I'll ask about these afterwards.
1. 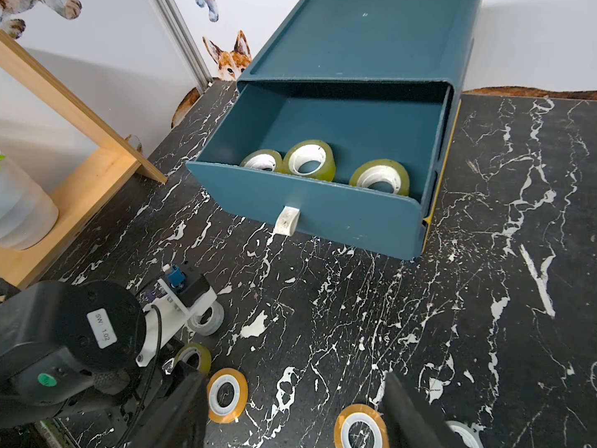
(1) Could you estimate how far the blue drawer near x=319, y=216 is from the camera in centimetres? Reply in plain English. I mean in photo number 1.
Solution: 21.0 centimeters.
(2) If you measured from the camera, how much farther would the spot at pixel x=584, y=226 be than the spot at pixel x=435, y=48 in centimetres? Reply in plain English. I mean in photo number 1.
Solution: Something like 11.8 centimeters.
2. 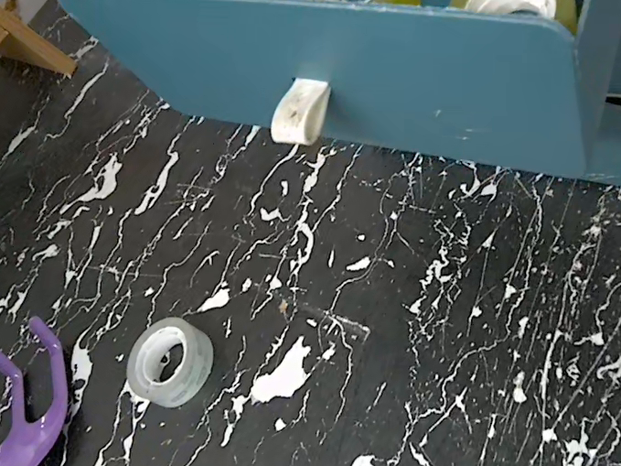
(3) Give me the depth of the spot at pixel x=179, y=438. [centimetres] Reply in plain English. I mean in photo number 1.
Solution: The camera is 6.4 centimeters from the spot at pixel x=179, y=438.
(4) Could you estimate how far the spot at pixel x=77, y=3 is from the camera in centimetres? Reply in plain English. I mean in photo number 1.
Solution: Around 54.5 centimeters.
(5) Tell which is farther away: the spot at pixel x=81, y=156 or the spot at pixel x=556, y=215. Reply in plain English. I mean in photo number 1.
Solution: The spot at pixel x=81, y=156 sits farther back.
